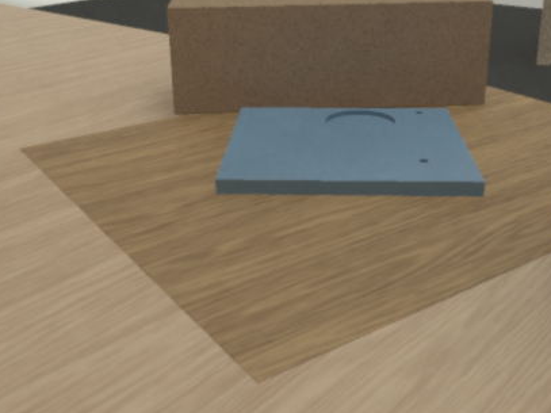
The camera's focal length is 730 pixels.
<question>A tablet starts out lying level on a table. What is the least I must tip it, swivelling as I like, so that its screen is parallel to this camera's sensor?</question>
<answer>65 deg</answer>
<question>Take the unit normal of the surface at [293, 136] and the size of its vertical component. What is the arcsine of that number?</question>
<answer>90 deg</answer>
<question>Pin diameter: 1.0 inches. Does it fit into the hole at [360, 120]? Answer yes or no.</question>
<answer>Yes</answer>
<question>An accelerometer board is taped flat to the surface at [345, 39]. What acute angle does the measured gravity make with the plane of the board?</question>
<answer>0 deg</answer>
